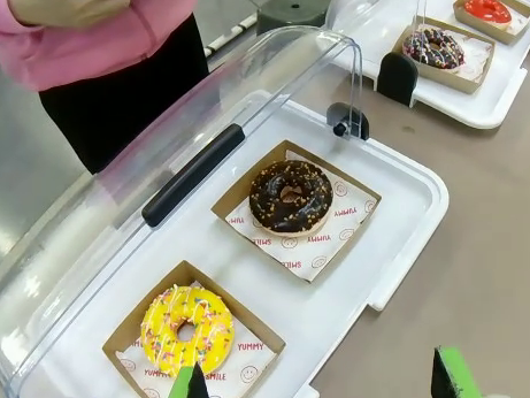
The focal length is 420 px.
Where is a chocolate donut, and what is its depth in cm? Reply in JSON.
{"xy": [291, 192], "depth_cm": 45.4}
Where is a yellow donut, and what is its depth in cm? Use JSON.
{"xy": [182, 306], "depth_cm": 39.4}
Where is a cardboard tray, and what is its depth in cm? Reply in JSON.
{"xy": [500, 36], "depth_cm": 61.3}
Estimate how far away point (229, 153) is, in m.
0.287
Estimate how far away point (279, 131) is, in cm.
53.6
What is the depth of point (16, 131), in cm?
187.5
